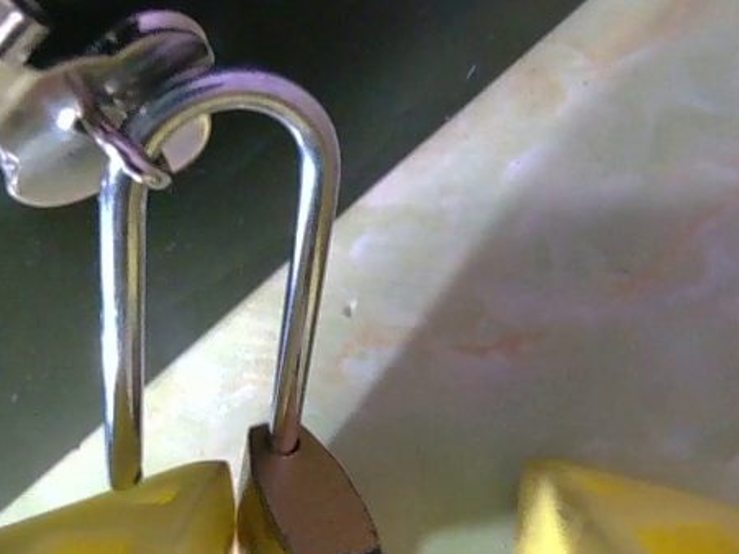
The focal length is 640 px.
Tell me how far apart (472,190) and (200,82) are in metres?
0.054

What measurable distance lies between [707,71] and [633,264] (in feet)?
0.099

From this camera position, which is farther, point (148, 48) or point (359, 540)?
point (359, 540)

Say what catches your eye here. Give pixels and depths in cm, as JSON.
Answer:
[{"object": "latch", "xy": [84, 122], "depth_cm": 6.1}]

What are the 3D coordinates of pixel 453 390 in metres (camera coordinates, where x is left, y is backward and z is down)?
(-0.013, -0.101, 0.018)

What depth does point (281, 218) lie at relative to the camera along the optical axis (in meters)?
0.100

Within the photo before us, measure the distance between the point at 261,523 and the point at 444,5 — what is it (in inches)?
2.87

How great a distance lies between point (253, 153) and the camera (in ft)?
0.279

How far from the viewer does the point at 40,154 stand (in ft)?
0.203

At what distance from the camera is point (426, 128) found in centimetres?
10.4

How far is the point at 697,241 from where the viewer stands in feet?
0.294

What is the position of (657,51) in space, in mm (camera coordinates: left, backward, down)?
(-43, -94, -34)

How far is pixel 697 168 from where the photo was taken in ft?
0.296

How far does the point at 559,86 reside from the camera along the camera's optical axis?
9.9 centimetres

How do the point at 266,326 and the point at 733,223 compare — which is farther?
the point at 266,326

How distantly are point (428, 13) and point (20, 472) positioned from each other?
0.366 ft

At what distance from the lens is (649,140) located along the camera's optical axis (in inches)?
3.67
